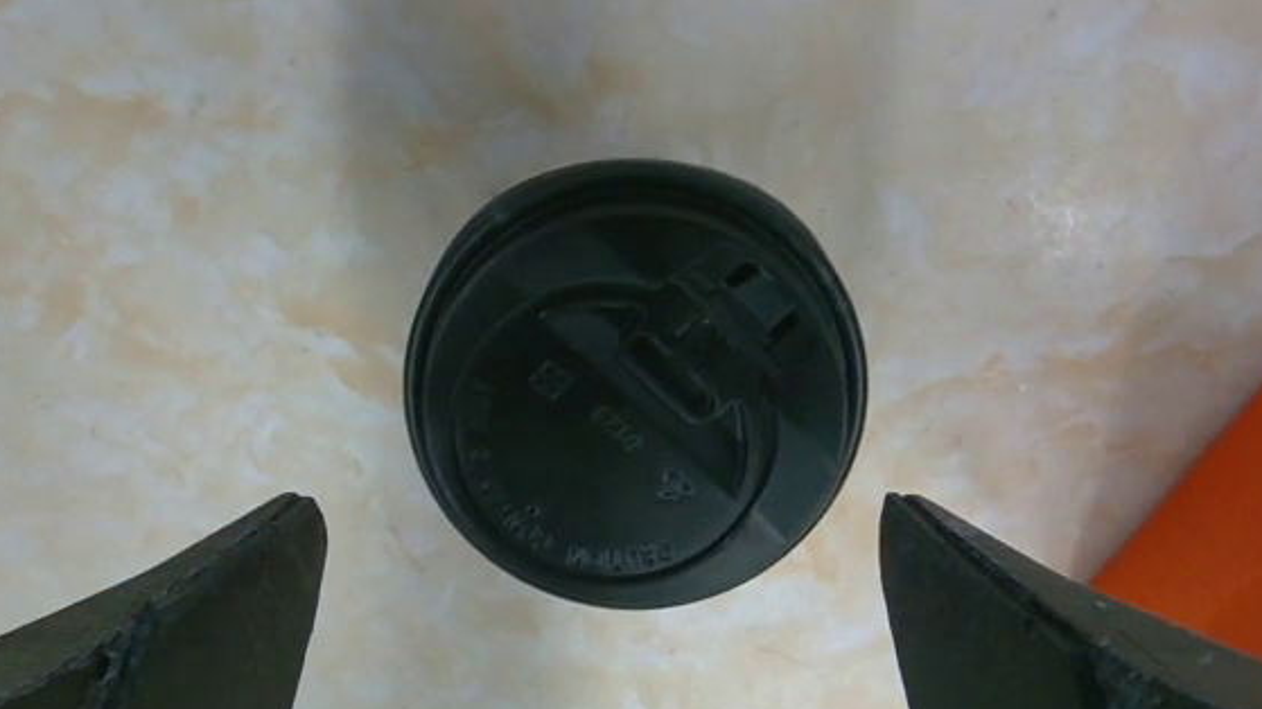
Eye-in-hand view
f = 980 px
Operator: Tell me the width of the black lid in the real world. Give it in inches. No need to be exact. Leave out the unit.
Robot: 3
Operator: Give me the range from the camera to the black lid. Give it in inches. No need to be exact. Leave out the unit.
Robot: 7
